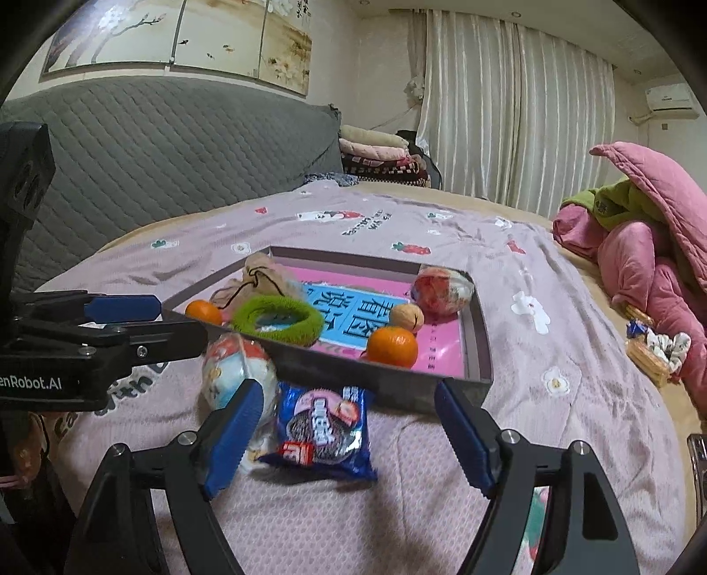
nearest to cam (the point at (405, 80)|the point at (317, 446))	The point at (317, 446).
the point at (416, 529) camera distance	10.5 centimeters.
sensor-to-blue cookie pack near (323, 427) distance	14.5 centimeters.
the point at (194, 150) depth value	71.6 centimeters.
farther item, the point at (454, 190) vs the point at (507, 347)	The point at (454, 190).
camera depth of the point at (192, 334)	11.4 centimeters.
